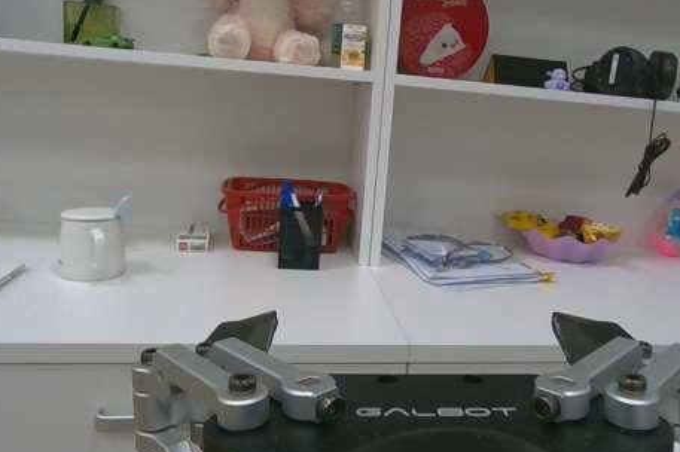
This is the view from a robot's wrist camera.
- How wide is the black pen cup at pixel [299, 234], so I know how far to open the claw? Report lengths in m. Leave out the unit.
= 0.070
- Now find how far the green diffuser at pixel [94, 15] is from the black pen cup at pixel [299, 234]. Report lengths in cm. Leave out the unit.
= 57.4
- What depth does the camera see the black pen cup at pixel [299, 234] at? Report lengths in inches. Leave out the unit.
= 38.9
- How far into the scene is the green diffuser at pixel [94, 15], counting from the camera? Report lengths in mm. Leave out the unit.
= 1080
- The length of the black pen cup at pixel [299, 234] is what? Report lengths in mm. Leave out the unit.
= 116
